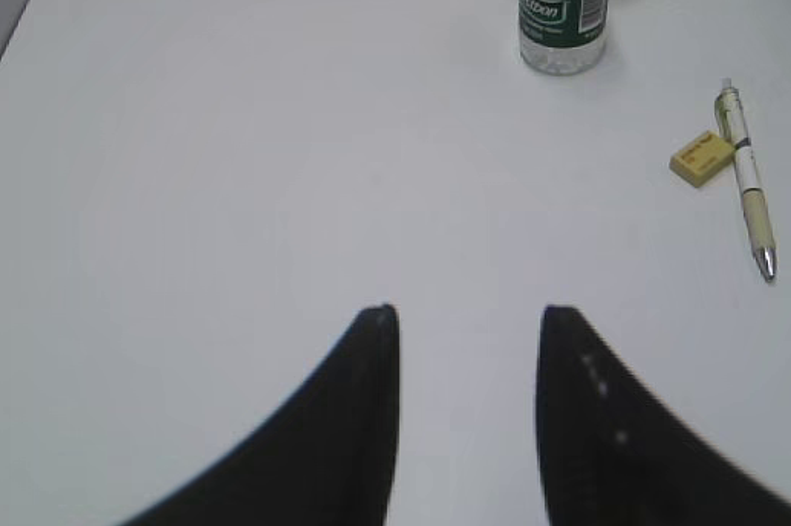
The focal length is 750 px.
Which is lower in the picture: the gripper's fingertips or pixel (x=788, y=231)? the gripper's fingertips
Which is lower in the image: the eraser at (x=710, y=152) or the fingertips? the fingertips
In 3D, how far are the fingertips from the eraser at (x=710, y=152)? approximately 0.353 metres
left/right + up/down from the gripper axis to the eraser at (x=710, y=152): right by 0.147 metres; down by 0.080 metres
